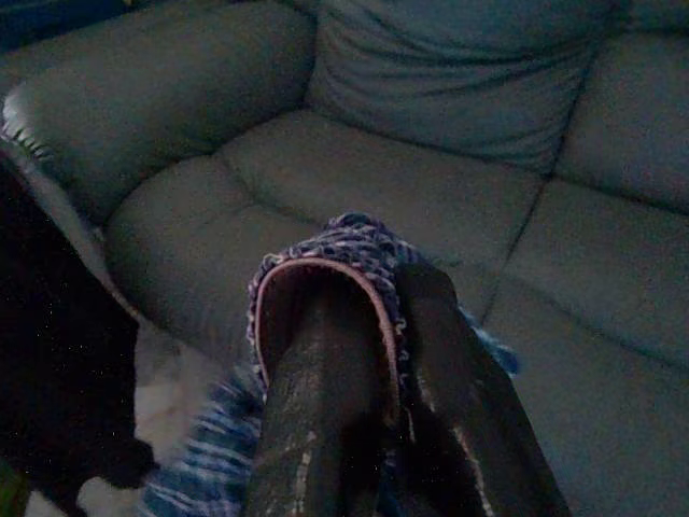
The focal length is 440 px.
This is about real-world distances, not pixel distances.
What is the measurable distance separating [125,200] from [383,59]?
50.3 centimetres

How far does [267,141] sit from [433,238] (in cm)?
37.3

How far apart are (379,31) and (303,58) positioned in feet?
0.611

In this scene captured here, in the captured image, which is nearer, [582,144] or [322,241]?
[322,241]

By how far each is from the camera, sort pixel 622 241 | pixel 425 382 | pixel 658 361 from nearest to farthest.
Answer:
pixel 425 382 < pixel 658 361 < pixel 622 241

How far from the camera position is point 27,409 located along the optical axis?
455 mm

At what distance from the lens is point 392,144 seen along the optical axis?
0.797 m

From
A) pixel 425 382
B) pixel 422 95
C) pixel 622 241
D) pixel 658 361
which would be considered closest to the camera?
pixel 425 382

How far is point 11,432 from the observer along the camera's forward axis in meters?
0.450

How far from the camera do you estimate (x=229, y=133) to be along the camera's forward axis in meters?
0.804

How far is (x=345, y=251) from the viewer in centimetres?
7.3

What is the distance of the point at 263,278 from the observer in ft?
0.275

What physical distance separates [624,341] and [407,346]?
1.840 feet

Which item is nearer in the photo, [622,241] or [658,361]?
[658,361]

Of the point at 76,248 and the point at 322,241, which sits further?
the point at 76,248

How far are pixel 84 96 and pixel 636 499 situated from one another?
0.851 meters

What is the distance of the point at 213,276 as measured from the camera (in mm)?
581

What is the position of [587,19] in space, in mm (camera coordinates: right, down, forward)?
(378, -375, 682)

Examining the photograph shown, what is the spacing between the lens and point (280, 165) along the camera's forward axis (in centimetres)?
74.5

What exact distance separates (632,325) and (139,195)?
2.320 ft

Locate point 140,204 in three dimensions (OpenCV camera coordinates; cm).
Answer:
(-31.7, -8.1, 66.1)

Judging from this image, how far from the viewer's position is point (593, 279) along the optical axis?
0.567 meters

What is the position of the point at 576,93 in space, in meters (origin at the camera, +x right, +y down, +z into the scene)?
(0.383, -0.275, 0.723)
